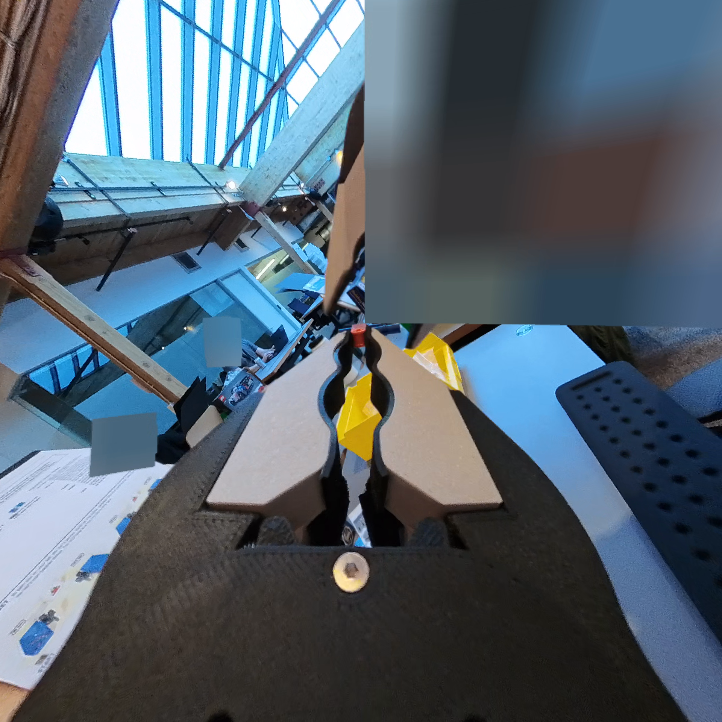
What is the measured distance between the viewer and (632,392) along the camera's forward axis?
1.258 feet

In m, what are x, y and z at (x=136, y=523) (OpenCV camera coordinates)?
(-0.045, 0.033, 0.061)

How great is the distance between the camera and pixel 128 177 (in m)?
4.162

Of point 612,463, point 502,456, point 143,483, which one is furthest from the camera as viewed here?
point 143,483

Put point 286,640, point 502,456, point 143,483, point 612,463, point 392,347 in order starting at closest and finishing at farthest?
1. point 286,640
2. point 502,456
3. point 392,347
4. point 612,463
5. point 143,483

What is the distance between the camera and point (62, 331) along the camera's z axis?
3750 mm

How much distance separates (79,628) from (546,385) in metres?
0.587

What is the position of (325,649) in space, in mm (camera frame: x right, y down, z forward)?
(-5, 40, 42)

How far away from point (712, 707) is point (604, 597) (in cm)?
32.3

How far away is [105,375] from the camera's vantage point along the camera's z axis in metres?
3.982

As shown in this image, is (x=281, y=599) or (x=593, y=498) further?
(x=593, y=498)

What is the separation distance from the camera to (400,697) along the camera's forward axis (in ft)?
0.126

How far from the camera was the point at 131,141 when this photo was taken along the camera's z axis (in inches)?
179.25

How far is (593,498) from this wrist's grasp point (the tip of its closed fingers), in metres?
0.370

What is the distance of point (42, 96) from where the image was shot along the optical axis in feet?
6.053

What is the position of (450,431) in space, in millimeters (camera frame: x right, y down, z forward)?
(24, 19, 81)

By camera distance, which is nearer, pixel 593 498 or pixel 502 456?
pixel 502 456

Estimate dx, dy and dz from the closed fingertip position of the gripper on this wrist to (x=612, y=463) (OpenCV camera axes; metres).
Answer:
(0.283, 0.129, 0.187)

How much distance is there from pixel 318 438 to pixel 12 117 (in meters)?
3.255

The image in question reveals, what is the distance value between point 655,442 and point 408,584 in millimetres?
419

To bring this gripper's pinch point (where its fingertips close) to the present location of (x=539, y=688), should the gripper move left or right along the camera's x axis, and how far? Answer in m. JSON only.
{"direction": "right", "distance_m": 0.023}

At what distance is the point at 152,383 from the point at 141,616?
3.564 metres

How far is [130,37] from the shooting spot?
157.23 inches

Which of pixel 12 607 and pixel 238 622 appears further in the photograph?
pixel 12 607

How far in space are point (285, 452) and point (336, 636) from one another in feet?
0.129

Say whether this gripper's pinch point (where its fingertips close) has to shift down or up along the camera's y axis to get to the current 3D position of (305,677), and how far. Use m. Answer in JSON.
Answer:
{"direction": "down", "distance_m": 0.056}

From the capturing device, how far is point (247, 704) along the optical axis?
3.8 centimetres
